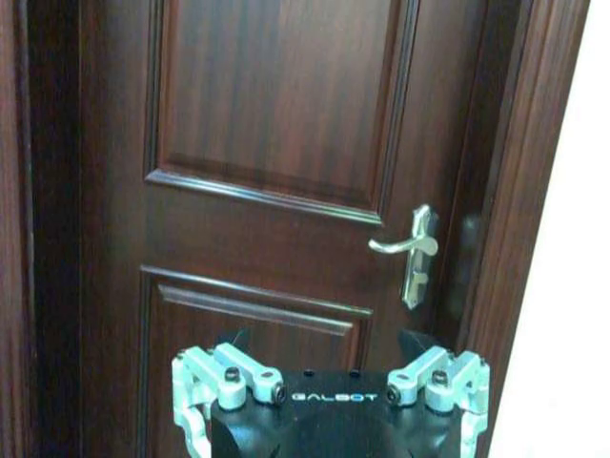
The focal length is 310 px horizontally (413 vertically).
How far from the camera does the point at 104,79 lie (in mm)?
527

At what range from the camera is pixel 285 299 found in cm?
57.9

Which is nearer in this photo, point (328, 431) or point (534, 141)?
point (328, 431)

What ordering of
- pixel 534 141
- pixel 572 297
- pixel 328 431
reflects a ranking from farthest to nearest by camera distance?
pixel 572 297
pixel 534 141
pixel 328 431

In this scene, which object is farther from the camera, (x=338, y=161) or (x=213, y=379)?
(x=338, y=161)

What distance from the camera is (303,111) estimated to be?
1.751 ft

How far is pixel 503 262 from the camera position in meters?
0.446

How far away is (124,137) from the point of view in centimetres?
54.2

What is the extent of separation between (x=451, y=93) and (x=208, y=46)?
41.5 centimetres

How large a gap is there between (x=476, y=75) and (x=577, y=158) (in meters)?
0.172

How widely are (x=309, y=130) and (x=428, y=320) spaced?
33.6 centimetres

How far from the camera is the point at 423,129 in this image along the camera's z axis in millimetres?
532

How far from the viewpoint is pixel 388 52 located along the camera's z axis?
517 mm

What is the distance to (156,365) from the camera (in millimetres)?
606

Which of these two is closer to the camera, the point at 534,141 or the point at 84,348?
the point at 534,141

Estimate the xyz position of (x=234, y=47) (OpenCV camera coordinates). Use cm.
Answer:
(-12.5, -23.6, 52.1)

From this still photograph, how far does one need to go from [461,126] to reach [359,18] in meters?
0.220

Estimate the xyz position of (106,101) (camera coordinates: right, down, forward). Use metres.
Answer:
(-0.350, -0.171, 0.532)

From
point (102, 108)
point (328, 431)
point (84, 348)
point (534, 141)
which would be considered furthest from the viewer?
point (84, 348)

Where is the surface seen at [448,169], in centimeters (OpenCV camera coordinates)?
(24.3, -8.4, 53.9)

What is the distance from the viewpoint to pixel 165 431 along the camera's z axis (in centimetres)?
62.9

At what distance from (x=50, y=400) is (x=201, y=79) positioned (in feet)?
1.632

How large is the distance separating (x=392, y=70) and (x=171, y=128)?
388mm
